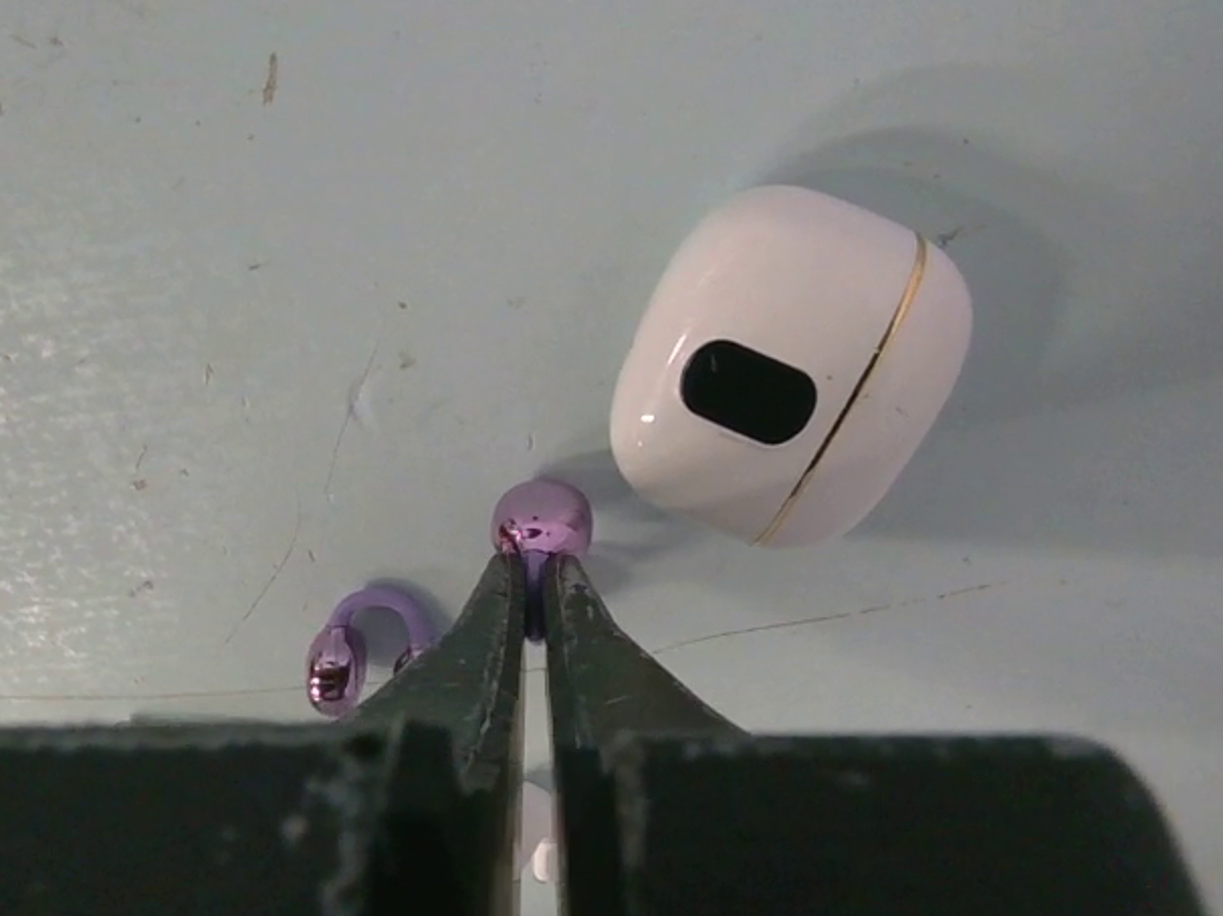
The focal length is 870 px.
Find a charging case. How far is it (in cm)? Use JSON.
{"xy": [792, 370], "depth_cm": 11.9}
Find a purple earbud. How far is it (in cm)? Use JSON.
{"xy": [340, 646], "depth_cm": 17.2}
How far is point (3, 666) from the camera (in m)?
0.20
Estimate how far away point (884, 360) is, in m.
0.12
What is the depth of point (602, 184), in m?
0.13
